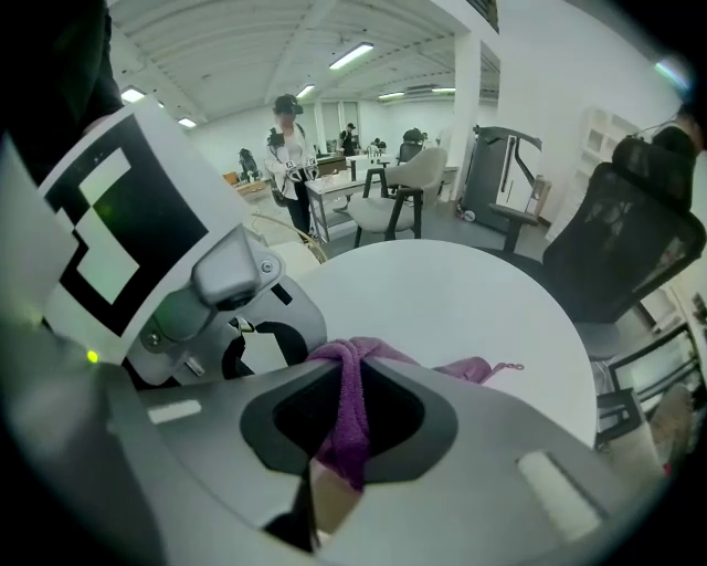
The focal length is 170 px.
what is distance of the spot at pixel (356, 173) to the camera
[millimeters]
1314mm.

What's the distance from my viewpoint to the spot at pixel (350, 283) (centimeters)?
27.4cm.

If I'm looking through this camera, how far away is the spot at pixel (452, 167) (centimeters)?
180.1cm.

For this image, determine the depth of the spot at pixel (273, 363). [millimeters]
190mm.

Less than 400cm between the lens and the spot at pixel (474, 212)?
Yes.

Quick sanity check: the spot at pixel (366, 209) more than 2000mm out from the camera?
No.

